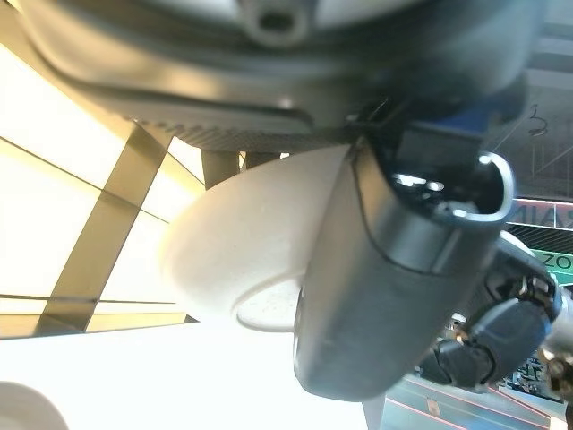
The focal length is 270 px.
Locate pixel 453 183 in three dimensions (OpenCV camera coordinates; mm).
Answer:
(37, -11, 65)

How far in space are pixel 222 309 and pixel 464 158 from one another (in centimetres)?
8.5

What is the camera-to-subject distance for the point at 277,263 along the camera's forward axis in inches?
3.30

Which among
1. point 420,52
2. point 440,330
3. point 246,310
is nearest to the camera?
point 420,52

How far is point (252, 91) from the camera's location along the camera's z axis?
5.4 centimetres

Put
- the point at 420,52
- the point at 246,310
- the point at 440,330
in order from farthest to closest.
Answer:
the point at 246,310
the point at 440,330
the point at 420,52

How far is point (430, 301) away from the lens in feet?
0.21

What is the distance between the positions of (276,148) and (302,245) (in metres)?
0.03

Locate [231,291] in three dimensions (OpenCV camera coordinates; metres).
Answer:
(-0.022, 0.021, 0.091)

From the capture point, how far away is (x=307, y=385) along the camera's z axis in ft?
0.29

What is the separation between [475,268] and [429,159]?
0.03 meters

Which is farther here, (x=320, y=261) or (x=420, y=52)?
(x=320, y=261)

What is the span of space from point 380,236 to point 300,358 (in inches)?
2.00

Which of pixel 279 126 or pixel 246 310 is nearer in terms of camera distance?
pixel 279 126

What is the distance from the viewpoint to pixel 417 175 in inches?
2.47

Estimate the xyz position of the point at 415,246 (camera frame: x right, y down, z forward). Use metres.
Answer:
(0.024, 0.004, 0.055)

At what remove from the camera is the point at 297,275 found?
88 millimetres

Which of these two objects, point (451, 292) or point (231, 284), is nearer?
point (451, 292)

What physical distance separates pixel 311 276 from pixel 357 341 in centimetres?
2.1

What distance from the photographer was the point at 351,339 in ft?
0.24

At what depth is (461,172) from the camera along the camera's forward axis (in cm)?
6.3

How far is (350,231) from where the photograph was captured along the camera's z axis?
0.201 feet

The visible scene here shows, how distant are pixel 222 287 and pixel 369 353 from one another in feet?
0.16
